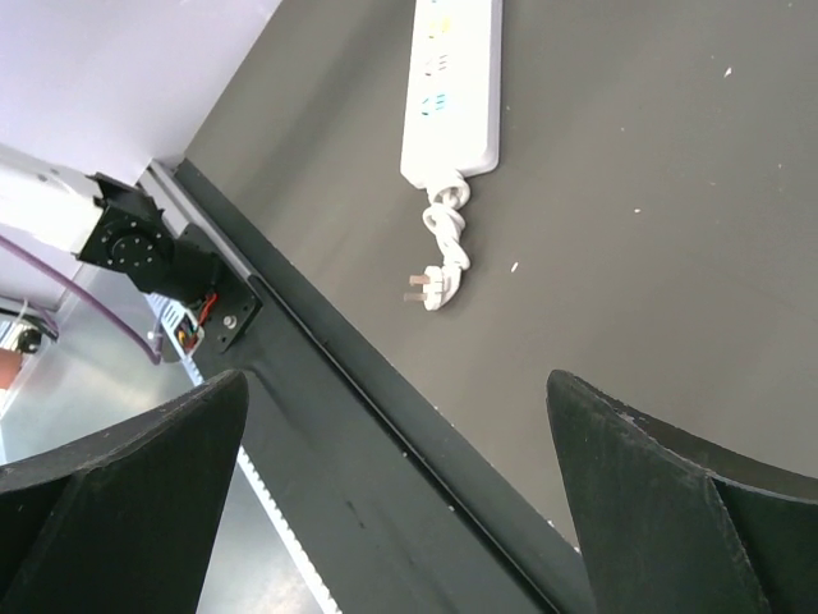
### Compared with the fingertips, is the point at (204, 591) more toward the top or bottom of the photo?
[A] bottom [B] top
[A]

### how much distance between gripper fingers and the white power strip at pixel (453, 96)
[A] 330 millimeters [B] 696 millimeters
[A]

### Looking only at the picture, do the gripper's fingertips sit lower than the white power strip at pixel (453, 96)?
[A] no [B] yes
[B]

